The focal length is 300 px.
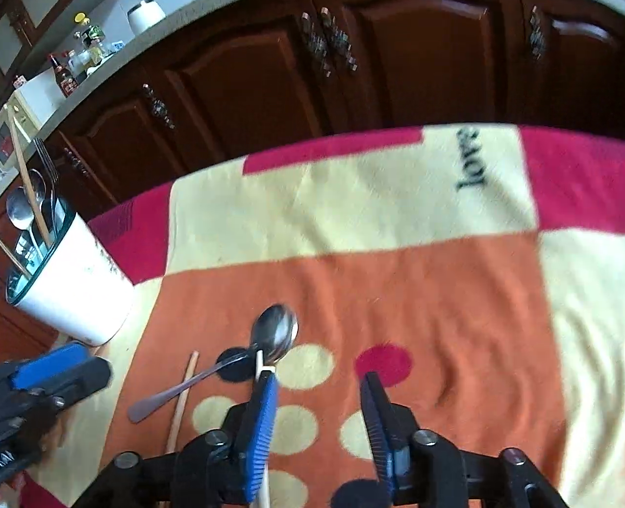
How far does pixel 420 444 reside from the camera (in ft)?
0.215

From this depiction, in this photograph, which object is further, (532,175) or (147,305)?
(147,305)

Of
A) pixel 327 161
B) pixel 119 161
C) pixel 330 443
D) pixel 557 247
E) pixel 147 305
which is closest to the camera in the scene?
pixel 330 443

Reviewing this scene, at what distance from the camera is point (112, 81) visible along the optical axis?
538mm

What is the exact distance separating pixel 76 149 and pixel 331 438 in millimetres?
1034

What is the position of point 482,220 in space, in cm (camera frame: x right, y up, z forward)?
(12.4, 2.9, 19.8)

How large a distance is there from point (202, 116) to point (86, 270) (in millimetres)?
542

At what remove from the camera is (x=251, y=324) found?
216 mm

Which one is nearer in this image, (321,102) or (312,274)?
(312,274)

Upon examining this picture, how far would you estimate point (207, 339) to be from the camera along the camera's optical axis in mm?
220

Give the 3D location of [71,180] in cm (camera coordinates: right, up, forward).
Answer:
(-82.7, 30.1, 78.8)

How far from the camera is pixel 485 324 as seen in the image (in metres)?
0.162

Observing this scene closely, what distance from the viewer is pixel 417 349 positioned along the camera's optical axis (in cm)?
16.7

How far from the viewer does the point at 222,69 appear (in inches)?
21.49

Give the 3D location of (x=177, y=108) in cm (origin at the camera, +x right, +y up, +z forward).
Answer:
(-31.8, 36.5, 61.9)

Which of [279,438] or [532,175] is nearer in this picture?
[279,438]

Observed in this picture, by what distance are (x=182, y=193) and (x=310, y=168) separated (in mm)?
139

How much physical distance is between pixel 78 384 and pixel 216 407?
0.098 meters

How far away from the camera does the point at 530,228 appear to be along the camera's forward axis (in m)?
0.183

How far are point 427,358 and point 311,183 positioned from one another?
0.537ft

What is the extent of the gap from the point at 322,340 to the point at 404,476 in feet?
0.433

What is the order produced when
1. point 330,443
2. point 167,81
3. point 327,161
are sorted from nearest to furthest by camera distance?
point 330,443
point 327,161
point 167,81

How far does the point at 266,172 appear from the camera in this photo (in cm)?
26.3
